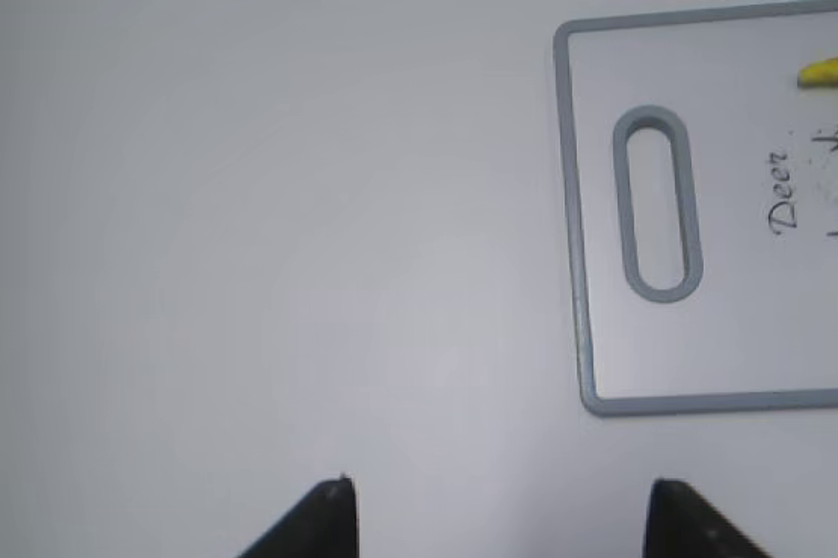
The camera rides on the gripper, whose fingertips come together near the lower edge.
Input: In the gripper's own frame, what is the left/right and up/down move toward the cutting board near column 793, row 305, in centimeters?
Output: 15.2 cm right, 4.4 cm down
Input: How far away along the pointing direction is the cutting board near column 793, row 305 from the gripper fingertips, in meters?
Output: 0.261 m
